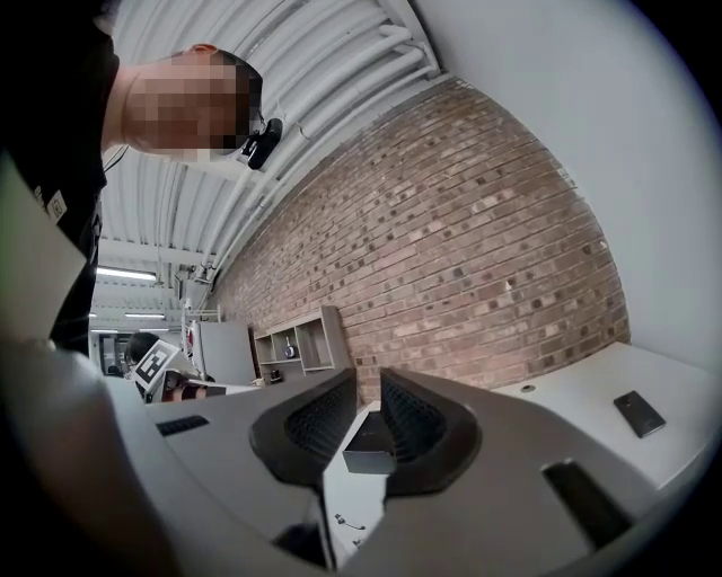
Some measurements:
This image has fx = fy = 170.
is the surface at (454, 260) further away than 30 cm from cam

Yep.

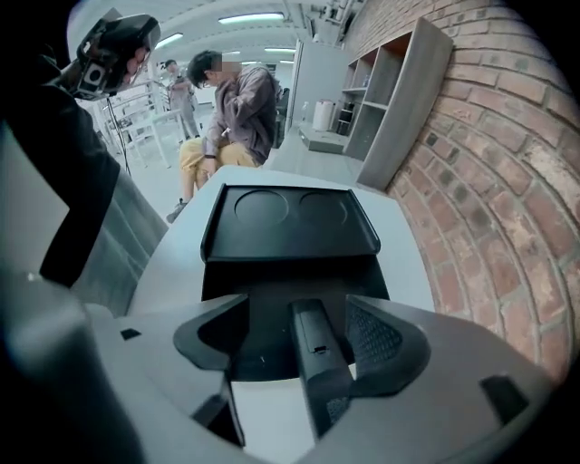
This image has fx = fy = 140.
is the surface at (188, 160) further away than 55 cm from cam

Yep.

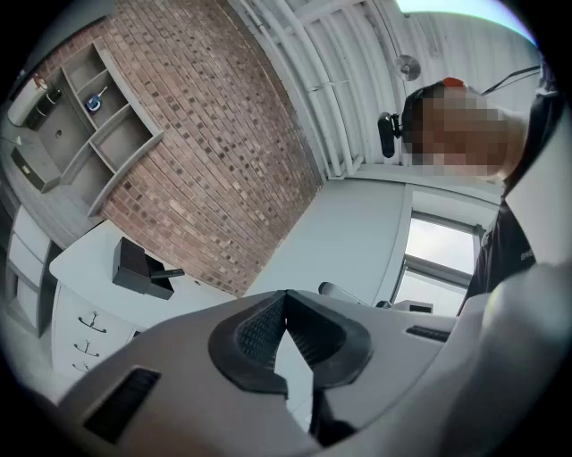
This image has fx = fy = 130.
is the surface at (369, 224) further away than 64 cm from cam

Yep.

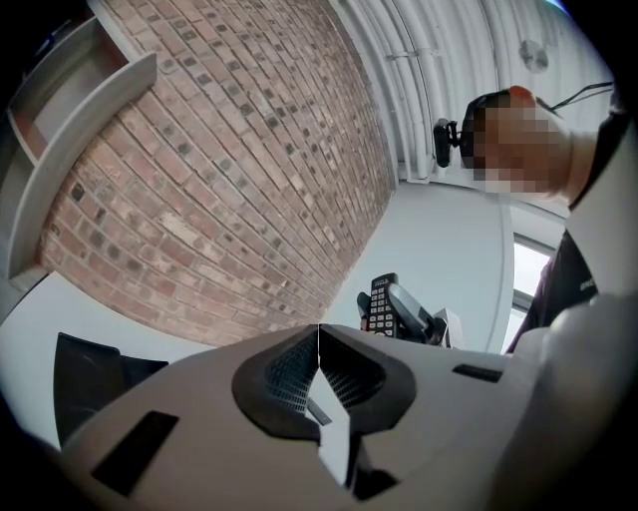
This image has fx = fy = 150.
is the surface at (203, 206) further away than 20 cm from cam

Yep.

